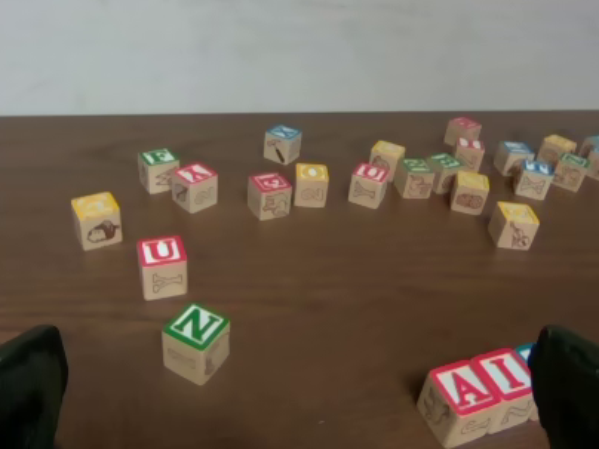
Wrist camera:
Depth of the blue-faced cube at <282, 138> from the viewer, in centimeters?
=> 50.6 centimeters.
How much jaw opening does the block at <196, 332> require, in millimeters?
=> 42 millimeters.
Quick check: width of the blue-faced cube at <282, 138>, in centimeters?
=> 3.9 centimeters.
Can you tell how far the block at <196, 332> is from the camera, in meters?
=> 0.273 meters.
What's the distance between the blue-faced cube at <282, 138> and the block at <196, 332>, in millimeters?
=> 271 millimeters.
